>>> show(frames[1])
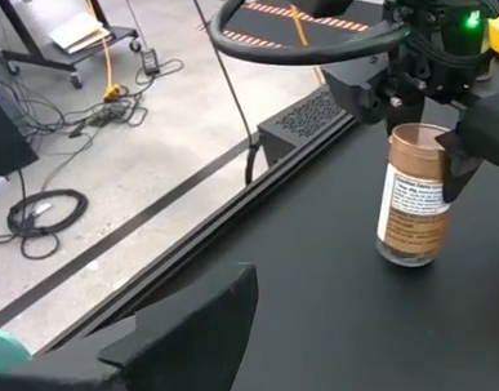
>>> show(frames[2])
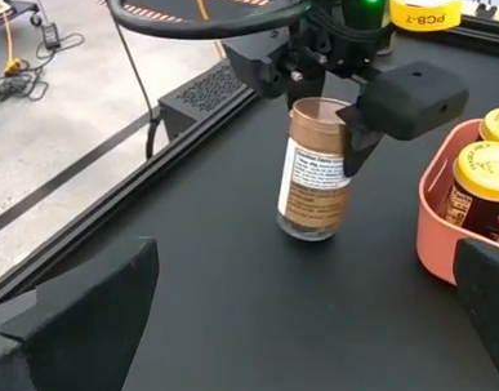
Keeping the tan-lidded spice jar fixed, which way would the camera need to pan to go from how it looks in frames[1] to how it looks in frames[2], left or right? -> Right.
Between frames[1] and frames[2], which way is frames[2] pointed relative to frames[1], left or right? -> Right.
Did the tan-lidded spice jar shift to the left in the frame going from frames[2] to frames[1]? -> No.
